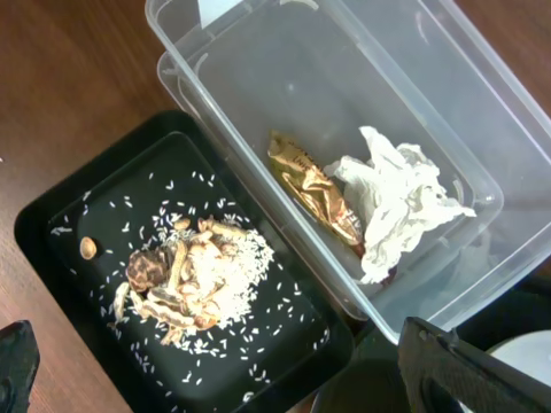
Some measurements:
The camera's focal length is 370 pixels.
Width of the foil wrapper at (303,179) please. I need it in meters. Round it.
roughly 0.03 m

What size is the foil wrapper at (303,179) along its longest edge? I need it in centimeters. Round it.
roughly 11 cm

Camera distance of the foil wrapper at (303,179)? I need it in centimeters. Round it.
roughly 33 cm

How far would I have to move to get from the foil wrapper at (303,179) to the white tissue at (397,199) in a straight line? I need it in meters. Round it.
roughly 0.08 m

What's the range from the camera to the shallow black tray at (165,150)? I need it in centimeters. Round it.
roughly 36 cm

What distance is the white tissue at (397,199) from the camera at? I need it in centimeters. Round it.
roughly 31 cm

